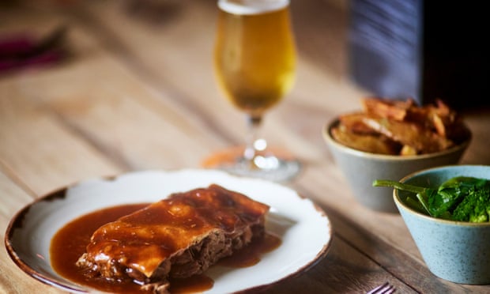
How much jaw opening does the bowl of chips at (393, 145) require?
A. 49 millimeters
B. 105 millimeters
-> B. 105 millimeters
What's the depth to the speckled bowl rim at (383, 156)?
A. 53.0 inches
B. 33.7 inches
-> B. 33.7 inches
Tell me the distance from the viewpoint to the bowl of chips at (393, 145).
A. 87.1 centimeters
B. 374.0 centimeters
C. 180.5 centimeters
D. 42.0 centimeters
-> A. 87.1 centimeters
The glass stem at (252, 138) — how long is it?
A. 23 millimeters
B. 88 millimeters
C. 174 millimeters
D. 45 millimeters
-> D. 45 millimeters
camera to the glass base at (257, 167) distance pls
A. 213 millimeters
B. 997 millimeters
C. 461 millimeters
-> B. 997 millimeters
